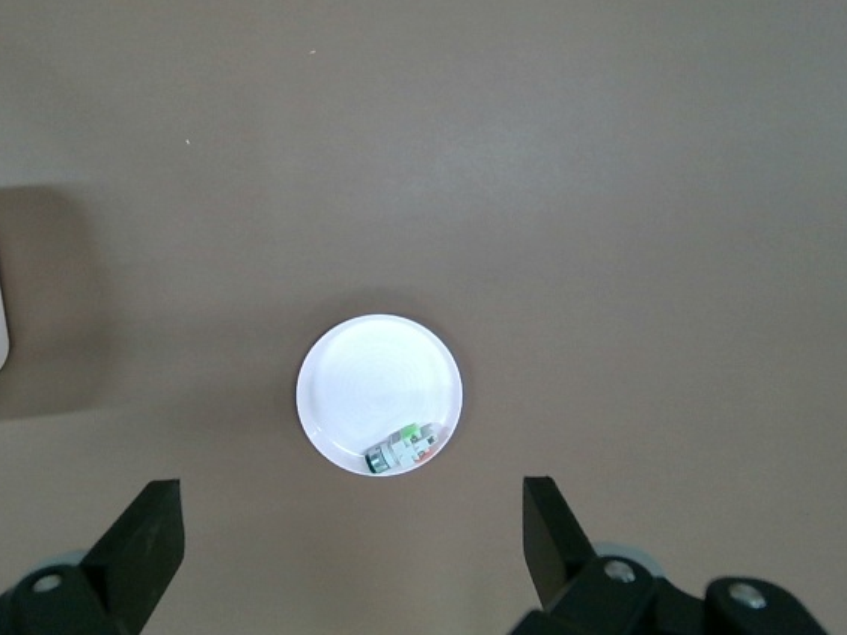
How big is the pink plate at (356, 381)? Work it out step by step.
Physical size ≈ 18.7 cm
Edges: (297, 395), (463, 395)
Size in pixels = 463 − 297 = 166 px
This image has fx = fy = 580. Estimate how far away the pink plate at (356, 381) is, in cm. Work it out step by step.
Depth = focal length × physical size ÷ size in pixels = 580 × 18.7 ÷ 166 = 65.3 cm
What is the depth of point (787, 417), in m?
0.671
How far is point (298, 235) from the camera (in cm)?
64.3
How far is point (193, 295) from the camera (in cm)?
64.8
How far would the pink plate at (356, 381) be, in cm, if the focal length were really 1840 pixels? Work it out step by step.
Depth = focal length × physical size ÷ size in pixels = 1840 × 18.7 ÷ 166 = 207.3 cm
